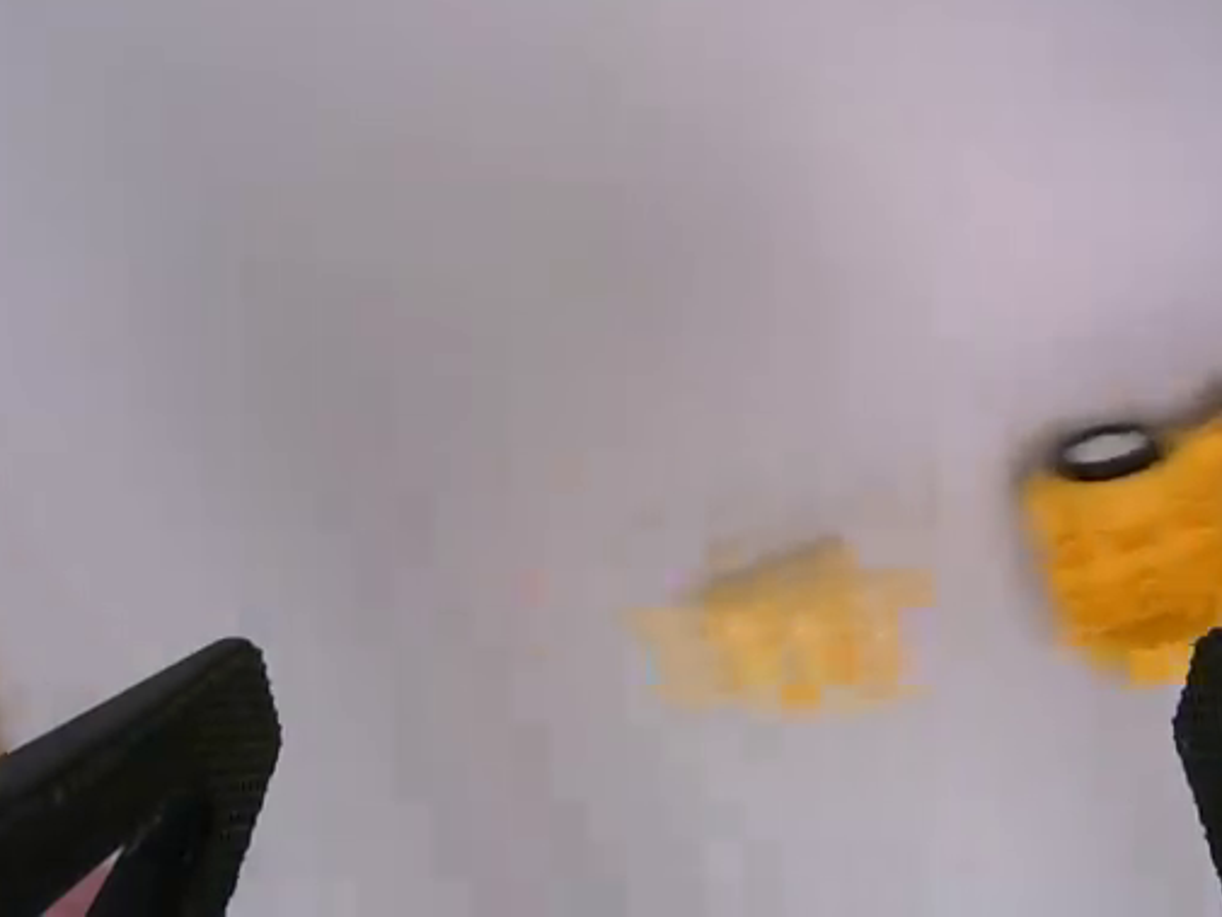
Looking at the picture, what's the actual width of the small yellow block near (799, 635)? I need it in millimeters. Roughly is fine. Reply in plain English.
I'd put it at 47 mm.
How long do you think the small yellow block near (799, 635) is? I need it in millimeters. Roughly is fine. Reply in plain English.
I'd guess 75 mm.
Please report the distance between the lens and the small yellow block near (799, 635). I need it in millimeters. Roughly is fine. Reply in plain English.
I'd say 238 mm.
